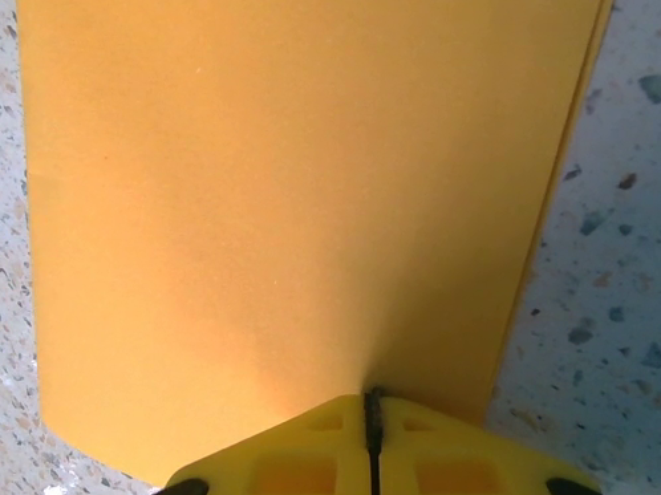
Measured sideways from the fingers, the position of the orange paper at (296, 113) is 1.2 centimetres to the left.
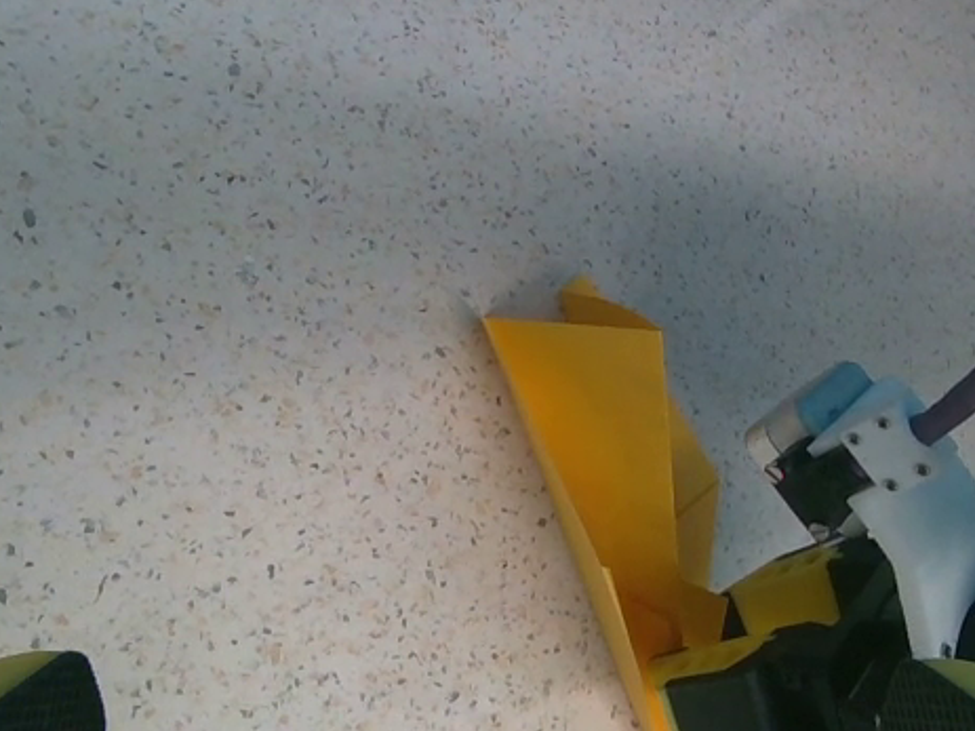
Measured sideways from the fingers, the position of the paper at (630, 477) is 5.0 centimetres to the right.
